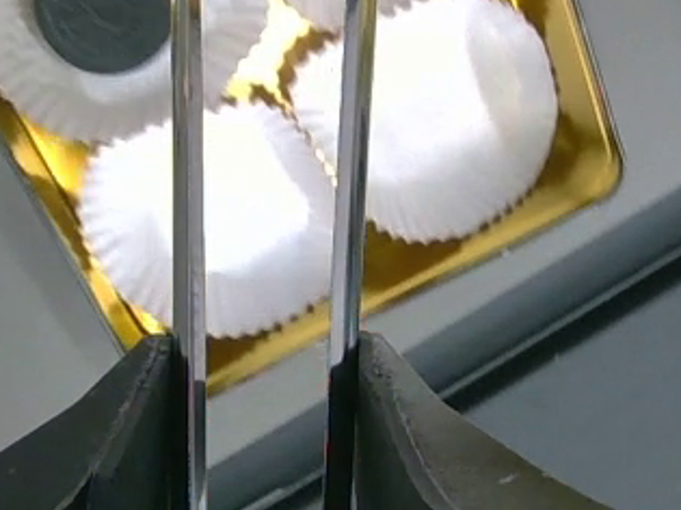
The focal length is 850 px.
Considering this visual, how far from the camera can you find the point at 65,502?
0.074 meters

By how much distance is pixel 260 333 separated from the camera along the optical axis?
28.9 centimetres

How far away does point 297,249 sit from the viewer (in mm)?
289

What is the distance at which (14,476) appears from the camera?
0.083 meters

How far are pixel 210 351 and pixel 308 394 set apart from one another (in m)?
0.069

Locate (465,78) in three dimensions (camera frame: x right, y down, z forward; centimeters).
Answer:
(4.3, -6.2, 30.1)

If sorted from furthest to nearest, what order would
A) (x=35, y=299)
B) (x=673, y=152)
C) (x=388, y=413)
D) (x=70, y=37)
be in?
(x=673, y=152) → (x=35, y=299) → (x=70, y=37) → (x=388, y=413)

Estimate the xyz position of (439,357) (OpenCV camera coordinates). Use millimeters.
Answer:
(40, 42, 356)

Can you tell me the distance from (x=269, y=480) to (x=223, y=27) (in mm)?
193

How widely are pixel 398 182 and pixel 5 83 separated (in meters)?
0.133

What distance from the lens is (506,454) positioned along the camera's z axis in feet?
0.306

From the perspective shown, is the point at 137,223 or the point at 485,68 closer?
the point at 137,223

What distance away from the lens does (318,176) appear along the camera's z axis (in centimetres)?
28.2

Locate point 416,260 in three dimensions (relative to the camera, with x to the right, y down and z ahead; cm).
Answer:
(2.5, 0.2, 29.1)

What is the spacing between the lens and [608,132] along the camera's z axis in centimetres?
27.9

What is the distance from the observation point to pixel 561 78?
29.5cm

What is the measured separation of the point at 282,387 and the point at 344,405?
21.6 cm

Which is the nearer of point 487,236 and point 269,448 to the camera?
point 487,236

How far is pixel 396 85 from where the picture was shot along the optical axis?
286 millimetres

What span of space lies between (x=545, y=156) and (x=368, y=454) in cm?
23.3

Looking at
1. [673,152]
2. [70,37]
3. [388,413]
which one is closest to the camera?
[388,413]

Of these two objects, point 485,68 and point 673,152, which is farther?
point 673,152

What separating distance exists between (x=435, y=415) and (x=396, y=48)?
0.193m
